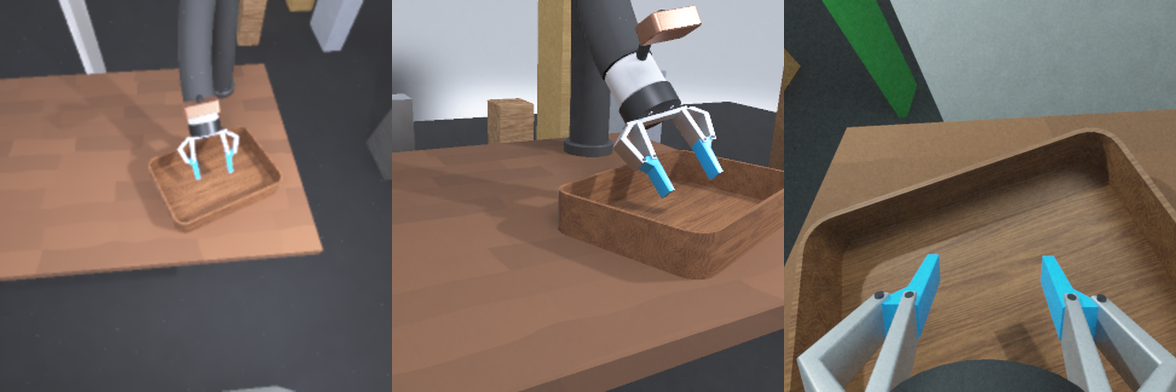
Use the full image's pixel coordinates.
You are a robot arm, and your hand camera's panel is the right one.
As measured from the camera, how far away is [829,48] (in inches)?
82.20

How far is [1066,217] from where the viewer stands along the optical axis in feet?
0.72

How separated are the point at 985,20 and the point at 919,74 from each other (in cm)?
137.9

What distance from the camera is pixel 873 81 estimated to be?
174.8 cm

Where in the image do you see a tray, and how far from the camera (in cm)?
[1000,265], 21.2 cm

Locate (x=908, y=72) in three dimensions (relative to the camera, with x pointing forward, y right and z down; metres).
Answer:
(1.522, -0.447, -0.782)

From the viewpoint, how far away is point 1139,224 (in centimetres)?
20.0

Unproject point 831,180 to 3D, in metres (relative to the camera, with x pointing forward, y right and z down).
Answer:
(0.302, -0.183, -0.019)

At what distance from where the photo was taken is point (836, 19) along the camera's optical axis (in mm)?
1033

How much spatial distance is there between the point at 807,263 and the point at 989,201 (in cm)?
16.6

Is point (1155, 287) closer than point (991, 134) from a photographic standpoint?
Yes

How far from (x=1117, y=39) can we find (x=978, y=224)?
0.51m

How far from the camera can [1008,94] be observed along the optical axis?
0.63m

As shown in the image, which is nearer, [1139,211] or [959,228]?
[1139,211]

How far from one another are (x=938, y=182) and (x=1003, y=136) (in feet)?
0.37

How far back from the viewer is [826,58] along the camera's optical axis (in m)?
2.02

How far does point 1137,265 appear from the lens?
19.0cm
